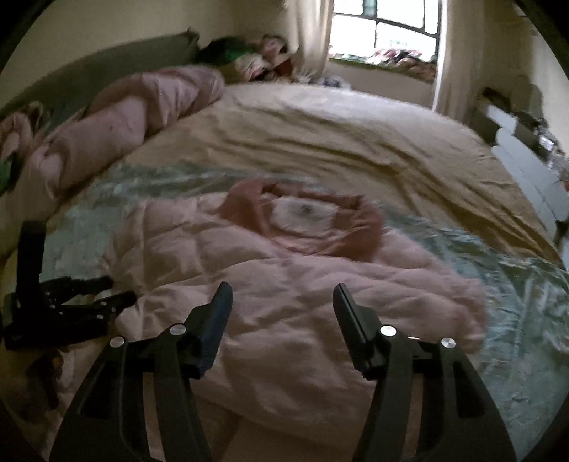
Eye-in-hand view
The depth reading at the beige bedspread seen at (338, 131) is 59 cm.
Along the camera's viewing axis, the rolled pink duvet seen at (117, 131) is 51 cm out.
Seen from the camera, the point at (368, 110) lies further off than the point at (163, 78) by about 21 cm.
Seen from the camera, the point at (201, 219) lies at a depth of 25 cm.
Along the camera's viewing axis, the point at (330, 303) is 17 cm out.
